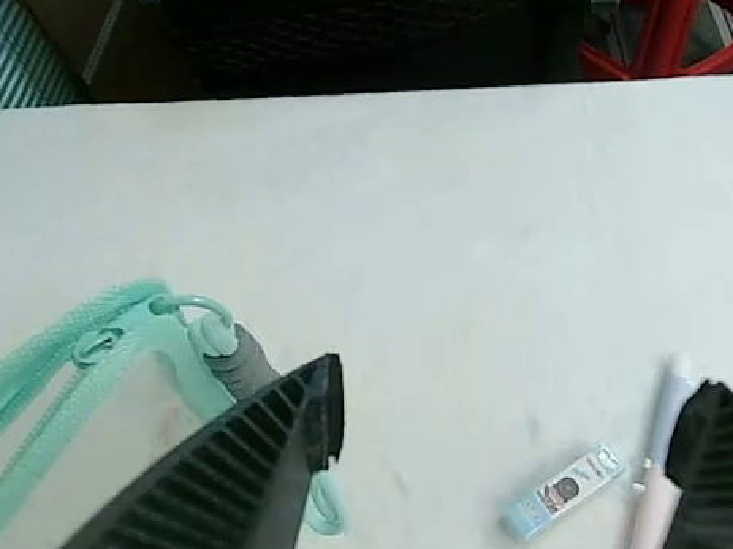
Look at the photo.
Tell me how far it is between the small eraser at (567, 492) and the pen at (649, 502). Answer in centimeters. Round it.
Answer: 4 cm
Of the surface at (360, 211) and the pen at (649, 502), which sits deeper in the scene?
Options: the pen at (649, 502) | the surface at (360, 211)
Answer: the surface at (360, 211)
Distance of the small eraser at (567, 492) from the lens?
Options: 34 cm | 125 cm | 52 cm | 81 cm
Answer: 34 cm
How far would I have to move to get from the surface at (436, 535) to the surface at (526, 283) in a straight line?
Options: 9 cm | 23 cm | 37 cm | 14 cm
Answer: 14 cm
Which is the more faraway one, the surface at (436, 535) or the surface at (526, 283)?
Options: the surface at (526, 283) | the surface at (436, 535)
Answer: the surface at (526, 283)
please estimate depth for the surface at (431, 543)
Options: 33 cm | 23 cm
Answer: 33 cm
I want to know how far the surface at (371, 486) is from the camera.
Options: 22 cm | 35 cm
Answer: 35 cm
